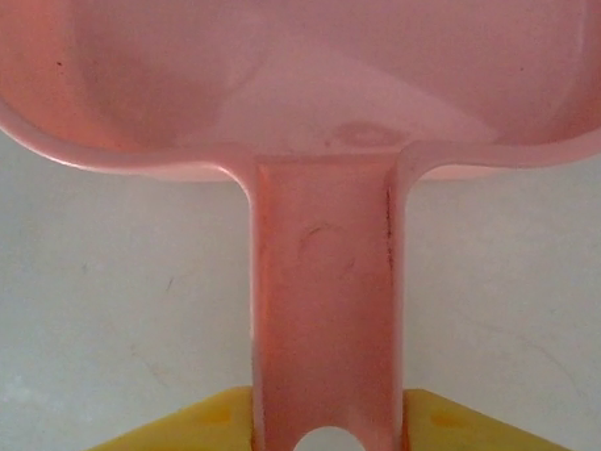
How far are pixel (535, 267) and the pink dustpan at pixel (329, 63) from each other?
70 millimetres
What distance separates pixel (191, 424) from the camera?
78 millimetres
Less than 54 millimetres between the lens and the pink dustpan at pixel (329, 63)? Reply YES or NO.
NO
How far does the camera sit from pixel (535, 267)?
121 millimetres
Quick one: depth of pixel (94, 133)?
121 millimetres
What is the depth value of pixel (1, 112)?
91 millimetres
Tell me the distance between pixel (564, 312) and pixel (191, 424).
92 millimetres
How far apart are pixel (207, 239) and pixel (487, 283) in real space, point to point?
68 millimetres
